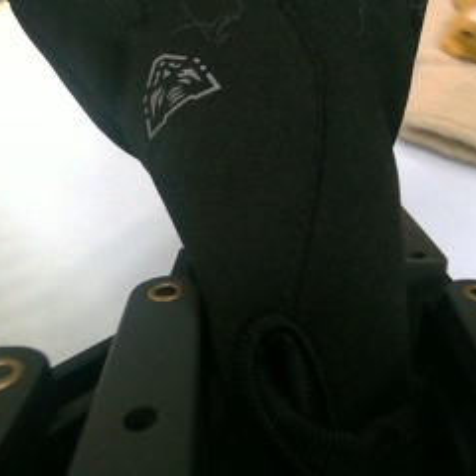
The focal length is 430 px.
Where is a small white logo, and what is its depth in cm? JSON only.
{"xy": [179, 84], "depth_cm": 7.9}
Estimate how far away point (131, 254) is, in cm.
22.8
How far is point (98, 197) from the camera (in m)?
0.241
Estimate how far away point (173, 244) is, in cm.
23.1
